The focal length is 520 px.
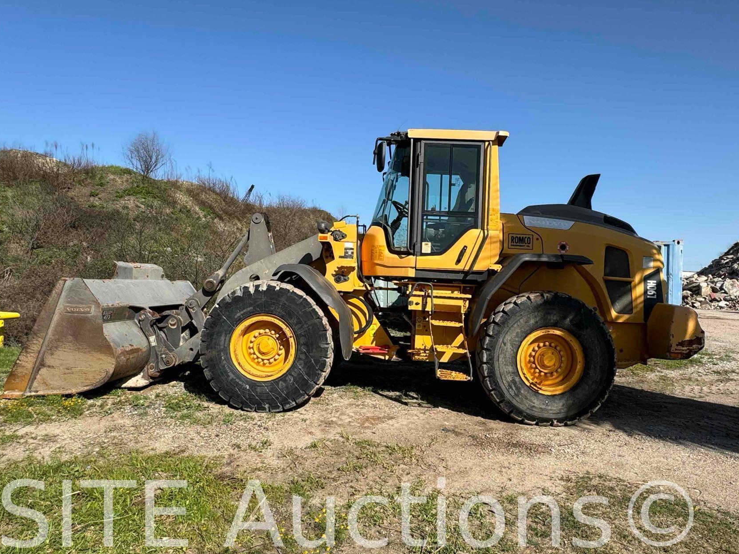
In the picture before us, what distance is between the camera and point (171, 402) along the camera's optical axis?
5.41 metres

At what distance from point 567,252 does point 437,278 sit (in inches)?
56.1

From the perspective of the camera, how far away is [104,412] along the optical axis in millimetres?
5021

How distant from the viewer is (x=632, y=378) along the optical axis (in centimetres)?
753

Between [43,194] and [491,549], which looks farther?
[43,194]

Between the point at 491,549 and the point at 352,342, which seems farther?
the point at 352,342

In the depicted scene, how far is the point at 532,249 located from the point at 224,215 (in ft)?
52.6

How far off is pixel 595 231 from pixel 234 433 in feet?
13.8

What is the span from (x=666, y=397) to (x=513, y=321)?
298cm

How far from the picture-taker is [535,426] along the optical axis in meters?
5.01

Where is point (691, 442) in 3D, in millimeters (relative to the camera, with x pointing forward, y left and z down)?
(4627, -2929, 1505)

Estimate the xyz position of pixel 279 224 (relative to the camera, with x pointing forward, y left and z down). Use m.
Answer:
(18.09, 3.10, -1.82)

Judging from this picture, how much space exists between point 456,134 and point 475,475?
341cm

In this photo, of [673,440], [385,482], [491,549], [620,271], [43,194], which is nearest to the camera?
[491,549]

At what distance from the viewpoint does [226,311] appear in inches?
212

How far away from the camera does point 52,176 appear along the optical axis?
52.8ft

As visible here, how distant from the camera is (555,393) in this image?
509 centimetres

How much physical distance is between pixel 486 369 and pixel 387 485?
1820 millimetres

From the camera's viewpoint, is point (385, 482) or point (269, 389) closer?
point (385, 482)

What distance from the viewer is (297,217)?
2024 centimetres

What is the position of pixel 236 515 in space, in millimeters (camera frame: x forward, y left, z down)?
(3159, 787, 1413)

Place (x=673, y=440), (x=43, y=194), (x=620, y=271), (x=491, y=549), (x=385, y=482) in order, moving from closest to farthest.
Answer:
(x=491, y=549) → (x=385, y=482) → (x=673, y=440) → (x=620, y=271) → (x=43, y=194)

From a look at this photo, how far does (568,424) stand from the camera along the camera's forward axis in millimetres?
5017
